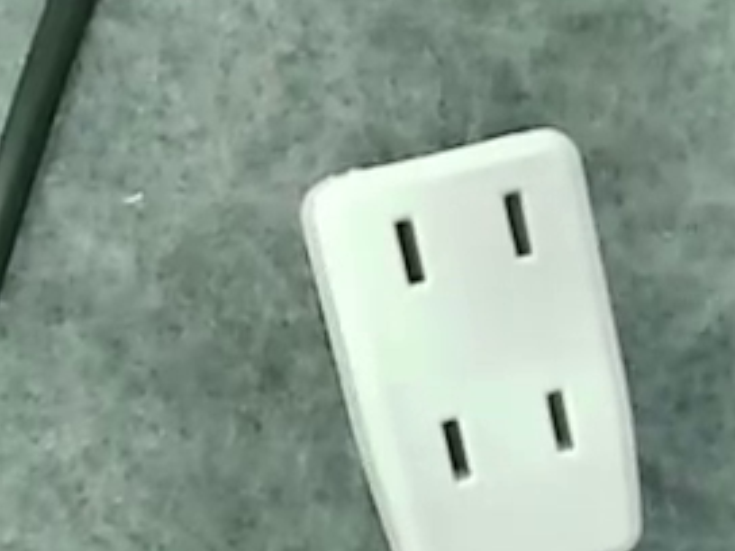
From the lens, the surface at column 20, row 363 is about 15 centimeters away.
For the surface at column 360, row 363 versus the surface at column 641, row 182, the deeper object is the surface at column 641, row 182.
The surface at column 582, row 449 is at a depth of 13 centimeters.
